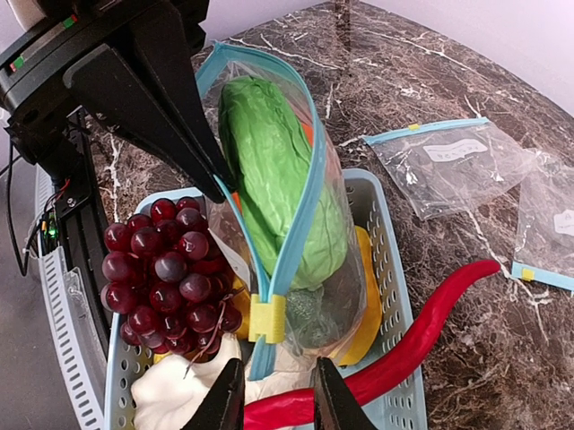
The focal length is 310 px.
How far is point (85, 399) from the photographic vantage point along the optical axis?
9.44 inches

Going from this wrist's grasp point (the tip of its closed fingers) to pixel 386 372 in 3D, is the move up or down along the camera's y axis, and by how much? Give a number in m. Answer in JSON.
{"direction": "down", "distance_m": 0.037}

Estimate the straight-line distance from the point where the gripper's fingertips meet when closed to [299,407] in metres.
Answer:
0.09

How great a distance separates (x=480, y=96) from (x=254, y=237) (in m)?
0.47

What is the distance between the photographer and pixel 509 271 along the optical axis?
250 millimetres

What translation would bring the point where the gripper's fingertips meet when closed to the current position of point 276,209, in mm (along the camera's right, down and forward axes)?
(-1, -54, 23)

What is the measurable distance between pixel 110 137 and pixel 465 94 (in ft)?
1.92

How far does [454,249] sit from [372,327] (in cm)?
13.2

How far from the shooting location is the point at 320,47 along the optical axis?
510 mm

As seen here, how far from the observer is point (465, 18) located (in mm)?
452

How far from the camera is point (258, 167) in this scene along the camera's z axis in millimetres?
122

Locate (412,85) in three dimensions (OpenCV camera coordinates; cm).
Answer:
(20.6, -20.2, 41.6)

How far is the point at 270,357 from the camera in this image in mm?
88

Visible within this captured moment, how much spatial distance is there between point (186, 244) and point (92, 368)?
8.35 inches

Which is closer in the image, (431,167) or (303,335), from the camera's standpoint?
(303,335)

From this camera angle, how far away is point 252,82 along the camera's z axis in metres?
0.14

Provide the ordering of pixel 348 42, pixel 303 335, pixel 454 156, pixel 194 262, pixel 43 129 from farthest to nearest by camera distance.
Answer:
pixel 348 42 > pixel 454 156 > pixel 194 262 > pixel 303 335 > pixel 43 129

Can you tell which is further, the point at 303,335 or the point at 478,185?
the point at 478,185

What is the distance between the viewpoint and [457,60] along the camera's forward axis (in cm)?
44.7

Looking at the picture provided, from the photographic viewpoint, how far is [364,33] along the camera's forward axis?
0.53 m

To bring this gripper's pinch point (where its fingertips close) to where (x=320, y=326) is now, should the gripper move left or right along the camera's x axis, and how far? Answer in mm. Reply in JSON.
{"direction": "right", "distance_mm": 19}

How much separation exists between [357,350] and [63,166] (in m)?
0.47

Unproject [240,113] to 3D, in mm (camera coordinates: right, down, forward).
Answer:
(-17, -46, 132)

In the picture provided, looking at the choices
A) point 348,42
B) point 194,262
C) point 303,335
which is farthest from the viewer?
point 348,42

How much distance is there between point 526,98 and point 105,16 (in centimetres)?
58.0

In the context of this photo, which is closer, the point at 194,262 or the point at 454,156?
the point at 194,262

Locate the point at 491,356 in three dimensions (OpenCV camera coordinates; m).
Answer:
(0.194, 0.129, 0.213)
